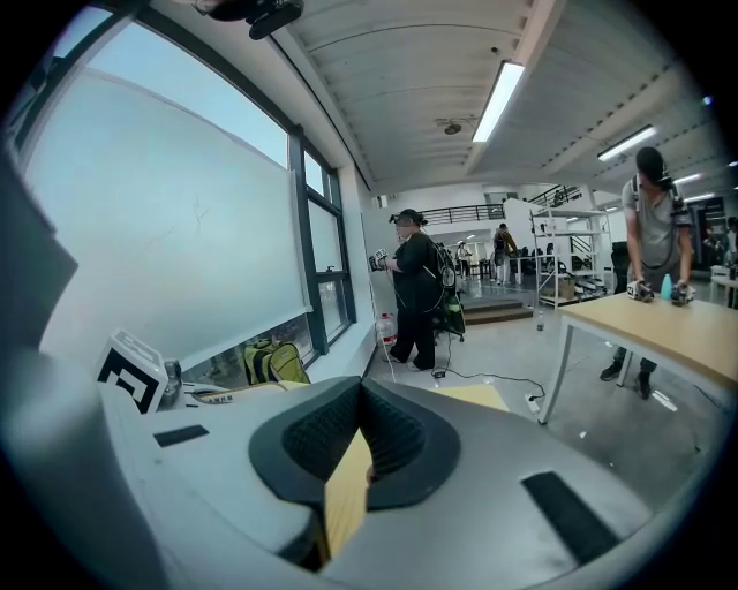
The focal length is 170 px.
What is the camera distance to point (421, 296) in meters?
1.430

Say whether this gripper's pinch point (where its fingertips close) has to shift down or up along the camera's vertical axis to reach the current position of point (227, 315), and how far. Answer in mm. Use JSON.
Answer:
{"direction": "down", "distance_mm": 56}

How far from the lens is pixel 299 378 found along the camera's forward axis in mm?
791

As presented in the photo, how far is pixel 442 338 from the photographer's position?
7.232ft

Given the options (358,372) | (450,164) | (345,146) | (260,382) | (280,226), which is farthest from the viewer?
(450,164)

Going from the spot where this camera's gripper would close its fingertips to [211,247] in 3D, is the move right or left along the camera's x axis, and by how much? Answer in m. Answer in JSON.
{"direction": "left", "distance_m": 0.720}

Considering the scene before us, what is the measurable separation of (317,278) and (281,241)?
0.467m

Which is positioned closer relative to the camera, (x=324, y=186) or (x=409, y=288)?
(x=409, y=288)

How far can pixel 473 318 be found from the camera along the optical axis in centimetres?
246.6

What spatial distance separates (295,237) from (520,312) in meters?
3.336

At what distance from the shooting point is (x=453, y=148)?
6.876ft

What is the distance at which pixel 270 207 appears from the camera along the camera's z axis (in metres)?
1.054

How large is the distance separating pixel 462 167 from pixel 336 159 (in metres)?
2.396

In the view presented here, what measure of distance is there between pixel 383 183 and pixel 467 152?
5.379ft

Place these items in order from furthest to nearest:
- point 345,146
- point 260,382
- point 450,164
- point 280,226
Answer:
point 450,164 → point 345,146 → point 280,226 → point 260,382

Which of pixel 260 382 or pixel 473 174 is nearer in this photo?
pixel 260 382

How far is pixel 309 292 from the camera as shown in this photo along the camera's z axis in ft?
4.490

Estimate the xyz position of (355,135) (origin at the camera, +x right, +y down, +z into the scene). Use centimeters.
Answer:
(-13.6, -205.2, 180.5)

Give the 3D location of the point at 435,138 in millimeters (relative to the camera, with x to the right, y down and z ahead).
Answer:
(989, -2209, 1909)

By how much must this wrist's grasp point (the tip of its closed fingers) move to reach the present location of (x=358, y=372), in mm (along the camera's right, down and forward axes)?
(-62, 623, 1285)

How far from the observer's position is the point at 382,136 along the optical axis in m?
1.870

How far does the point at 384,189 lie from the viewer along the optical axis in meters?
3.138

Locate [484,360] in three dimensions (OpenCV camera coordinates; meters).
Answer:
(1.223, 0.695, 1.528)

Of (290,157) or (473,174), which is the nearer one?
(290,157)

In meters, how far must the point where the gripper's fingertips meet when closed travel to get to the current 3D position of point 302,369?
0.871

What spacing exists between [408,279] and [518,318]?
2.302 m

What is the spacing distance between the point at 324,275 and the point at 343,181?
4.712ft
